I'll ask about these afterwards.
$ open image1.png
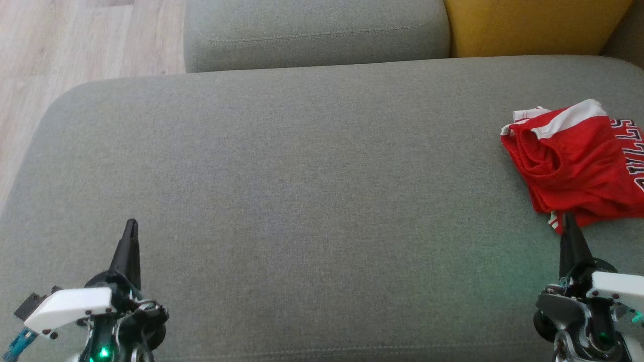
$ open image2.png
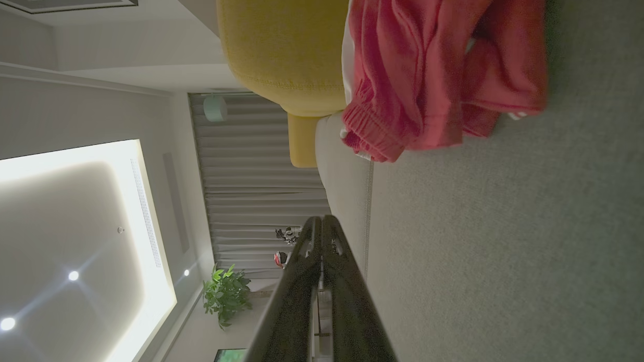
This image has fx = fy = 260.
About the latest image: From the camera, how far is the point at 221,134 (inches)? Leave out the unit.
151.5
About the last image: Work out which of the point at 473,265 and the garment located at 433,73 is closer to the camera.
garment located at 433,73
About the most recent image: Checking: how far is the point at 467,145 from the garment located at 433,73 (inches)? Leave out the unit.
2.6
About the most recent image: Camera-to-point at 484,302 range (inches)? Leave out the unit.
6.5
